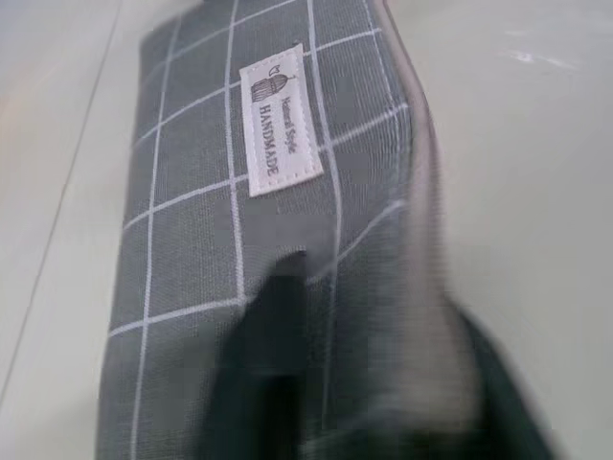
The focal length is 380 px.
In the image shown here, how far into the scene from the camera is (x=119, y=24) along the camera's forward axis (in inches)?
11.42

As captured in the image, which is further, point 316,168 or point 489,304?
point 316,168

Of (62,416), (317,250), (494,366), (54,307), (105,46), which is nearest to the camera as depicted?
(494,366)

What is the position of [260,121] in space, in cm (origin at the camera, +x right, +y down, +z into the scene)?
(-1.7, -4.0, 13.7)

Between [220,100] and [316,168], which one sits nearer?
[316,168]

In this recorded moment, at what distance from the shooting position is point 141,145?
0.175m

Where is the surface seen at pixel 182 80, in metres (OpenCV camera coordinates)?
(-0.056, -0.069, 0.172)

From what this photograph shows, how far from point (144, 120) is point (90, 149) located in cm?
6.7

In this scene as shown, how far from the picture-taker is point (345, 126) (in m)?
0.117

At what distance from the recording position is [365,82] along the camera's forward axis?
11.8 cm

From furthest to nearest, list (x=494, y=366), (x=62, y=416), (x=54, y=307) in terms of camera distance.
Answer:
(x=54, y=307) → (x=62, y=416) → (x=494, y=366)

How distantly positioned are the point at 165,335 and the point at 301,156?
0.072m

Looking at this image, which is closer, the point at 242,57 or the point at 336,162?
the point at 336,162

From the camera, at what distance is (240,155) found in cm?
13.6

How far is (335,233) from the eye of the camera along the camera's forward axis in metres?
0.103

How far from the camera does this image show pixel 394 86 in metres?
0.113

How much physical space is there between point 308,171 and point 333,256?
0.032m

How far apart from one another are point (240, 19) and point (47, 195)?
0.161 m

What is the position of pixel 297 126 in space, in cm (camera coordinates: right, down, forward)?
(-0.3, -3.5, 12.7)

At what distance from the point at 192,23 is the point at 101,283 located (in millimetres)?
133

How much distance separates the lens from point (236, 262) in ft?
0.390

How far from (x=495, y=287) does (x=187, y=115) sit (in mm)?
134

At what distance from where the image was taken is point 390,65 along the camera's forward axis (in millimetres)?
117
